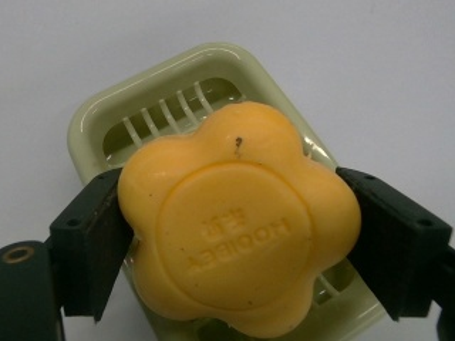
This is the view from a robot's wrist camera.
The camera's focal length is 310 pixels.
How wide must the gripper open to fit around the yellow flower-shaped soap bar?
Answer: Approx. 2.0 inches
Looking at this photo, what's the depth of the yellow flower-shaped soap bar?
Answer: Approx. 2.7 inches
